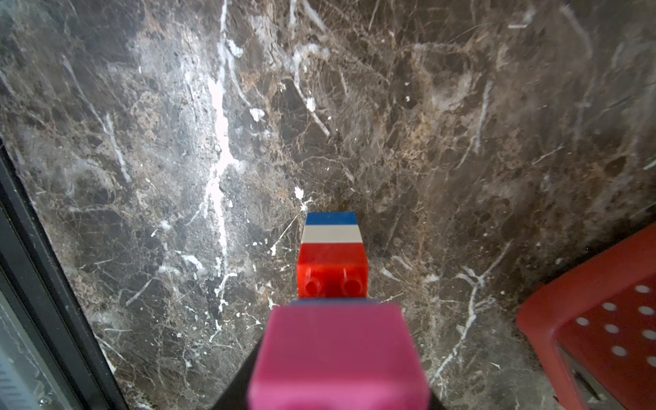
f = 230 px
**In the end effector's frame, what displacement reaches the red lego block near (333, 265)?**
Right 0.2 centimeters, then up 2.1 centimeters, then forward 1.5 centimeters.

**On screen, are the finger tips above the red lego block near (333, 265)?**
No.

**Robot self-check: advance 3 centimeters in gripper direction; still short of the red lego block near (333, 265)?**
No.

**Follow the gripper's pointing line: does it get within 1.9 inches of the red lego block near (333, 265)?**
Yes.

